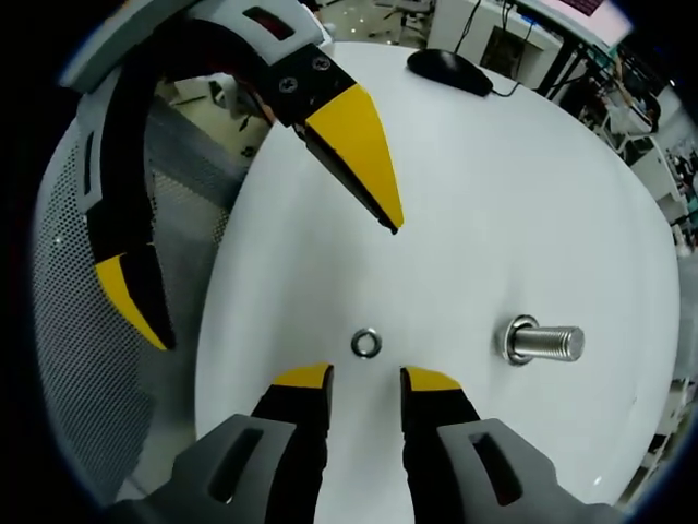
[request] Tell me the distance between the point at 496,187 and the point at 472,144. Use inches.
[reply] 1.9
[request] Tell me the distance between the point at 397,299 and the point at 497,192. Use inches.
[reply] 5.0
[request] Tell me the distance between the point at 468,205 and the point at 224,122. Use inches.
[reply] 58.3
